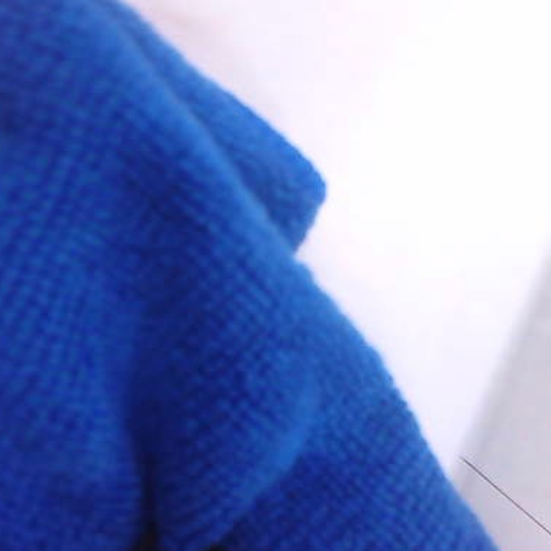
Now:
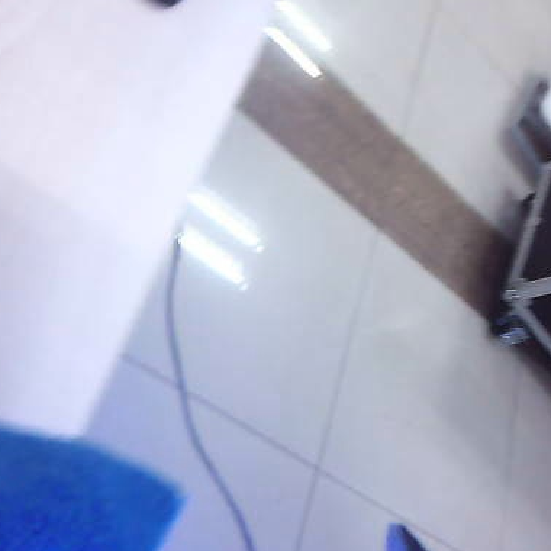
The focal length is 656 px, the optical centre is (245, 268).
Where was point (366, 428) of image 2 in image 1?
[532, 434]
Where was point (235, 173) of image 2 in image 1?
hidden
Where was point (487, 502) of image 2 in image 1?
out of view
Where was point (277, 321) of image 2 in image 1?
hidden
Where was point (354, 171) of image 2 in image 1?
out of view
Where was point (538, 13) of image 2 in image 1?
out of view
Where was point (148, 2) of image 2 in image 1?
out of view
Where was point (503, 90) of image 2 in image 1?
out of view
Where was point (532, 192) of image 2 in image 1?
out of view
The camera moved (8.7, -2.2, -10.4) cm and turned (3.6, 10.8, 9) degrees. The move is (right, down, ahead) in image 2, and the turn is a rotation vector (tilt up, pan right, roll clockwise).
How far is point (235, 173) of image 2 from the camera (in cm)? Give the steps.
Same point in image 1: hidden, so can't triangulate
Estimated depth: about 134.7 cm
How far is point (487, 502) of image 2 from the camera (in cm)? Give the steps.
Same point in image 1: out of view, so can't triangulate
Estimated depth: about 156.0 cm
